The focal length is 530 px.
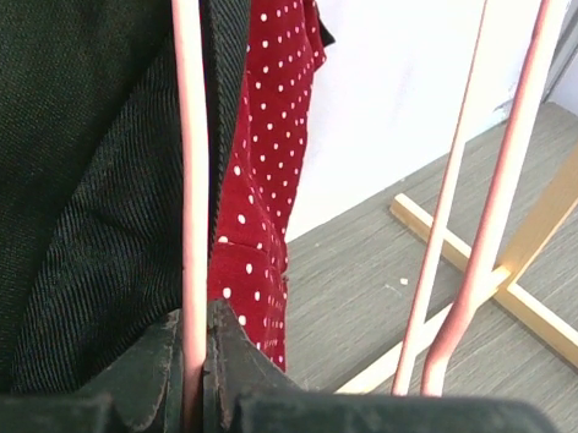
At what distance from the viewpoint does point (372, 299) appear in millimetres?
553

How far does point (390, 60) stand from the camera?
54.3 cm

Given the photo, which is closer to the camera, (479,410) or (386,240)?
(479,410)

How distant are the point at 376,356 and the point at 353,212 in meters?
0.179

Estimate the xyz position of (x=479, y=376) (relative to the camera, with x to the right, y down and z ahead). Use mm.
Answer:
(171, 146, 512)

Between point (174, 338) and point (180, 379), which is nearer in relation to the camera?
point (180, 379)

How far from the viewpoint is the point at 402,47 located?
0.544 metres

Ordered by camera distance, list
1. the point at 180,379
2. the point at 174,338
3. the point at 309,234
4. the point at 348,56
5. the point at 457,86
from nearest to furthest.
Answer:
1. the point at 180,379
2. the point at 174,338
3. the point at 348,56
4. the point at 309,234
5. the point at 457,86

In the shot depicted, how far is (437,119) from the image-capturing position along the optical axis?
69.4 centimetres

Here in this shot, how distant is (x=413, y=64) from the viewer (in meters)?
0.577

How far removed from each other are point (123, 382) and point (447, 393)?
1.544 ft

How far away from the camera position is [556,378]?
52.1cm

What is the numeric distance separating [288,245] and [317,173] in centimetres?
8.5

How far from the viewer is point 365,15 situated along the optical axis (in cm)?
47.5

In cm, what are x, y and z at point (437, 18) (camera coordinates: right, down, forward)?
(14.3, -19.5, 55.4)

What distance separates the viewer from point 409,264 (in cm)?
58.7

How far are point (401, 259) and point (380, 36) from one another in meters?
0.230

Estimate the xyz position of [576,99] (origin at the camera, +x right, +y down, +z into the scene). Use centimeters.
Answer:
(38.7, -16.0, 79.7)

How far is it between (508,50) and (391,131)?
0.187 metres

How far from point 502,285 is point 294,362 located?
0.721ft

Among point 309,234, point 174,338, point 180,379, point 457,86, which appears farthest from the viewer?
point 457,86

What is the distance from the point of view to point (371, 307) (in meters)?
0.545

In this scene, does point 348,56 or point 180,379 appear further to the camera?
point 348,56
